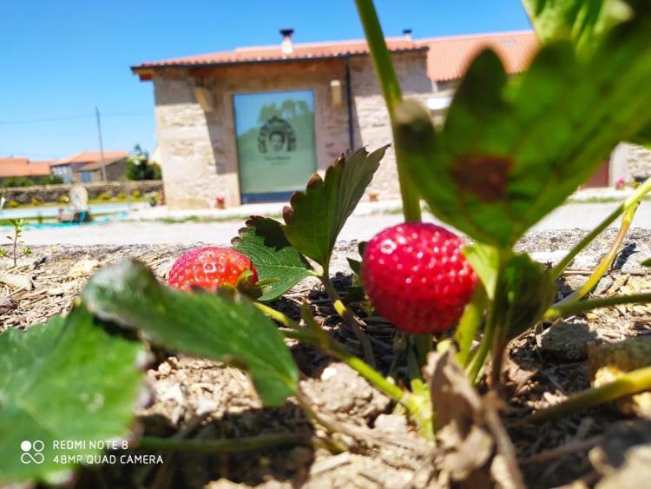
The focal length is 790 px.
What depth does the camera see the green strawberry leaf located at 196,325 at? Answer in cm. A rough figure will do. Looking through the camera, the green strawberry leaf located at 196,325 is about 20 cm away.
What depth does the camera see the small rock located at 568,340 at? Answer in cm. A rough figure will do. Looking through the camera, the small rock located at 568,340 is about 23 cm away.
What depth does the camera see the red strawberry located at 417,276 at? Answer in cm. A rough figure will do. Looking through the camera, the red strawberry located at 417,276 is about 21 cm away.
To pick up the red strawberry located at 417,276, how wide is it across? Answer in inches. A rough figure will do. A gripper closing on the red strawberry located at 417,276 needs an opening of about 1 in.
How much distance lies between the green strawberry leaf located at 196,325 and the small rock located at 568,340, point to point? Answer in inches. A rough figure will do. The small rock located at 568,340 lies at a distance from the green strawberry leaf located at 196,325 of about 4 in.
